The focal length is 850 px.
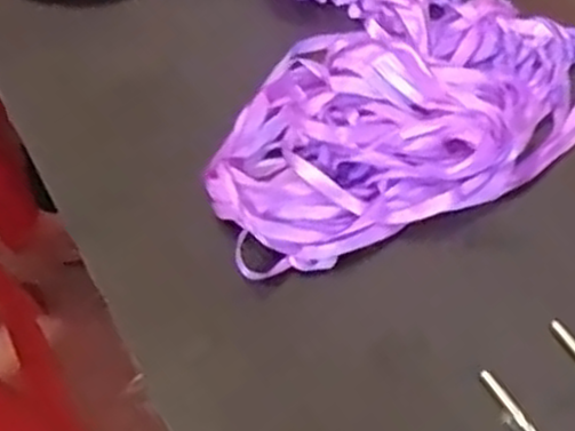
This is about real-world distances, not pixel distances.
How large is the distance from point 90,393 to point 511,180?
3.078 ft

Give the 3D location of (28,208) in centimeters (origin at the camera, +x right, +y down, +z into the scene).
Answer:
(-41.0, -1.6, 140.5)

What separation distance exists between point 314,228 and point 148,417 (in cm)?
88.6

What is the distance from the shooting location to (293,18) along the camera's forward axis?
0.67 metres

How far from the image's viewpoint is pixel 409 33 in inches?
22.62

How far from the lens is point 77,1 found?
2.278ft

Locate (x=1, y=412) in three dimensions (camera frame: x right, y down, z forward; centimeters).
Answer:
(-42.0, 28.7, 134.0)

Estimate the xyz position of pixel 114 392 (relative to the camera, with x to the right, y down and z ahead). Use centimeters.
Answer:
(-24.9, 25.6, 130.7)

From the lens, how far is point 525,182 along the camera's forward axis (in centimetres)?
51.8

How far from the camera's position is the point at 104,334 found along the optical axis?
133.8 centimetres

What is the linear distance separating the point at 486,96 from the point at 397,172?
83 millimetres

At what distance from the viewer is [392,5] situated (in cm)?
59.1

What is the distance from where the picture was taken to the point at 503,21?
1.858ft

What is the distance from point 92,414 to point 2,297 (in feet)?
1.00

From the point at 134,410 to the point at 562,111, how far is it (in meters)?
0.93

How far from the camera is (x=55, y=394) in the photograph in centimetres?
132.3

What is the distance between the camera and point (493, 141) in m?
0.50
